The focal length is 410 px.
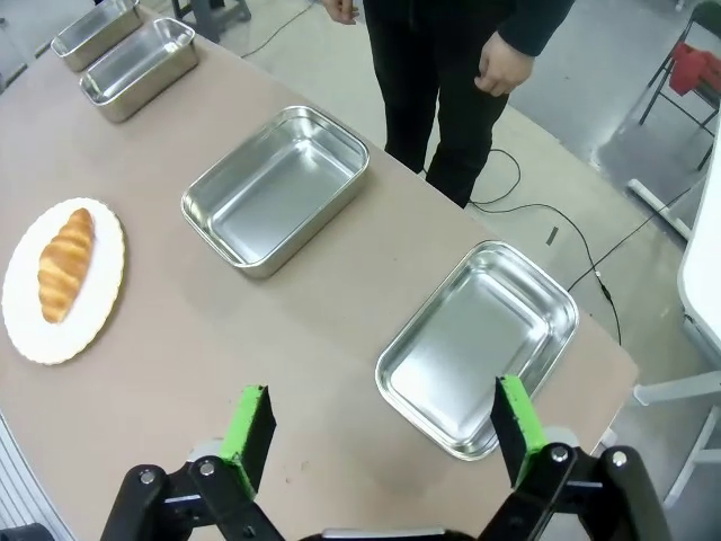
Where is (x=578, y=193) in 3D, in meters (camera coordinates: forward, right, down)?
(1.442, 0.864, -0.339)

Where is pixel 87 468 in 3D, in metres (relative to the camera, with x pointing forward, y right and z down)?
(0.351, -0.310, 0.214)

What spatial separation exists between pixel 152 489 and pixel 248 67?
595mm

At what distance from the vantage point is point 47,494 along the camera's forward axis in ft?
1.103

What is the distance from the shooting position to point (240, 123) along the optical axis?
1.626 feet

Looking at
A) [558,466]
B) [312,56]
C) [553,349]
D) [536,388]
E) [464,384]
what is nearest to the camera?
[558,466]

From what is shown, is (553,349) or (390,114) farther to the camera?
(390,114)

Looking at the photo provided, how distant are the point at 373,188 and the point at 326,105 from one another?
1359 millimetres

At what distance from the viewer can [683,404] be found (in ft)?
3.705

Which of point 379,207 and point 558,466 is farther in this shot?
point 379,207

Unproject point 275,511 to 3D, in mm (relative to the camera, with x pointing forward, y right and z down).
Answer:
(343, -83, 224)

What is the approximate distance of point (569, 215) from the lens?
4.620 feet

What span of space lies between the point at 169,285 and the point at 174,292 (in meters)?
0.011

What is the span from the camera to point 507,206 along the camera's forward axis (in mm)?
1423

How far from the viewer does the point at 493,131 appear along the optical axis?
5.076 ft

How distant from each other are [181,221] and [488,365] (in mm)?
378

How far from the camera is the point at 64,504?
333 mm

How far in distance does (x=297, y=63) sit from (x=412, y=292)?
5.687 ft

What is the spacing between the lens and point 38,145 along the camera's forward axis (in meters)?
0.510

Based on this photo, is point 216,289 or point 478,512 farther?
point 216,289

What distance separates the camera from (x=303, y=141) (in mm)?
474

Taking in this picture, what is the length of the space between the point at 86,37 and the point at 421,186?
2.494 ft

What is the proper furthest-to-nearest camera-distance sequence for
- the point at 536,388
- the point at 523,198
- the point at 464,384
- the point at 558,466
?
the point at 523,198 → the point at 464,384 → the point at 536,388 → the point at 558,466
